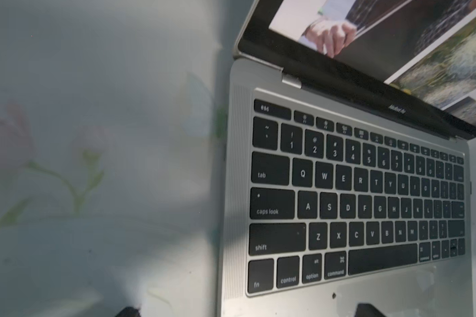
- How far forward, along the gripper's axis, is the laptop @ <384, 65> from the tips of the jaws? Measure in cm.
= 9.3
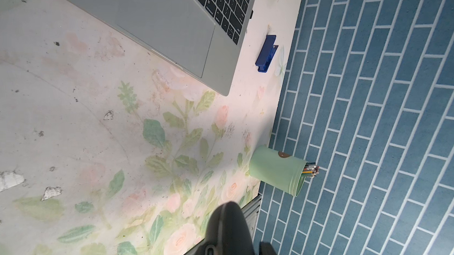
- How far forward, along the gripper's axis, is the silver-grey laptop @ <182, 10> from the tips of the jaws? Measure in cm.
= 23.2
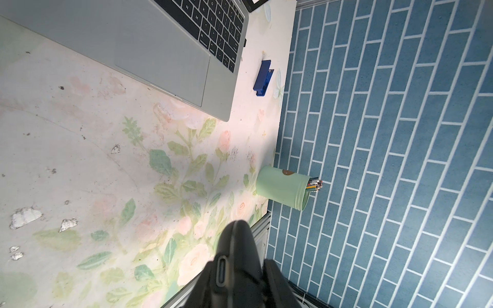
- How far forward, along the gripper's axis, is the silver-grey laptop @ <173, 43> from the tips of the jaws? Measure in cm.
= 22.9
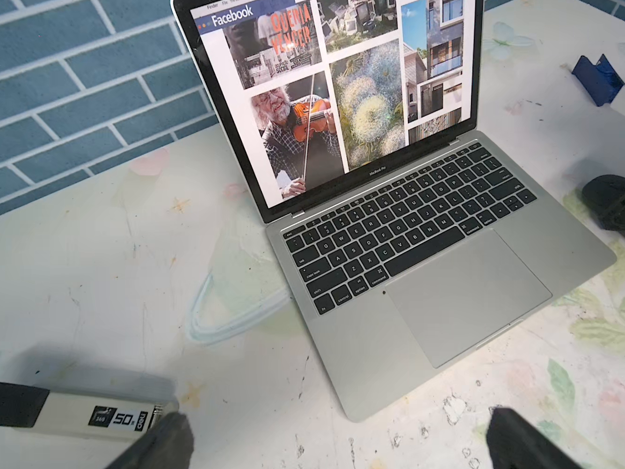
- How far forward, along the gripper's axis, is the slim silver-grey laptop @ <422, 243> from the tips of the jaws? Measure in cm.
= 23.8
